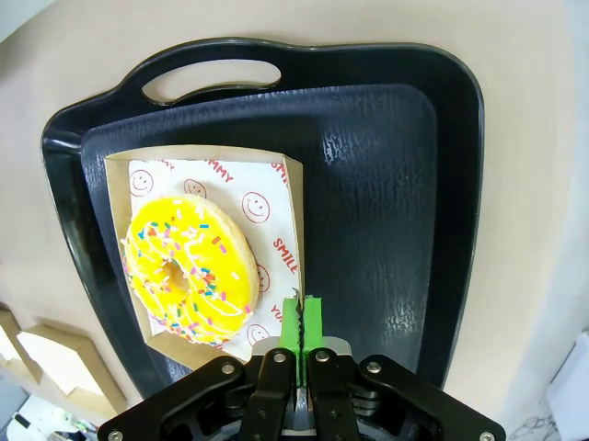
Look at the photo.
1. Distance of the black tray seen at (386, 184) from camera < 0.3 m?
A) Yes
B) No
A
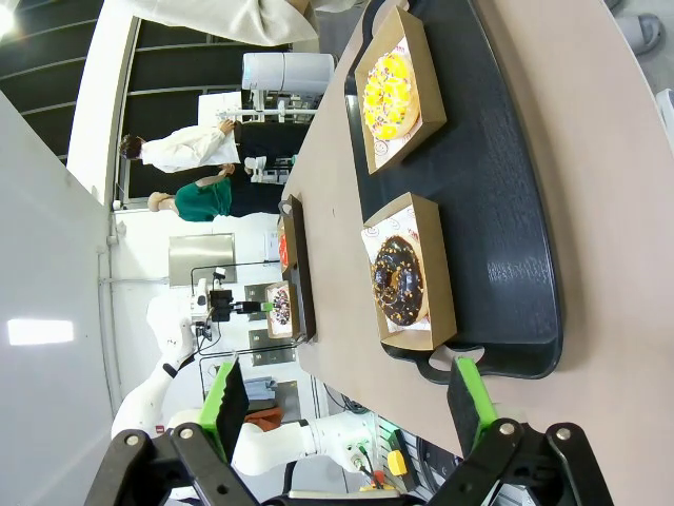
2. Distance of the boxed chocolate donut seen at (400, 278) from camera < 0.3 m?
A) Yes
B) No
B
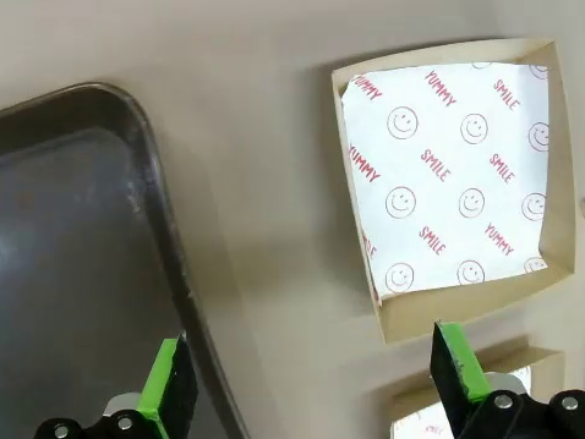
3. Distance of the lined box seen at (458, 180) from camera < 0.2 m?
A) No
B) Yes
A
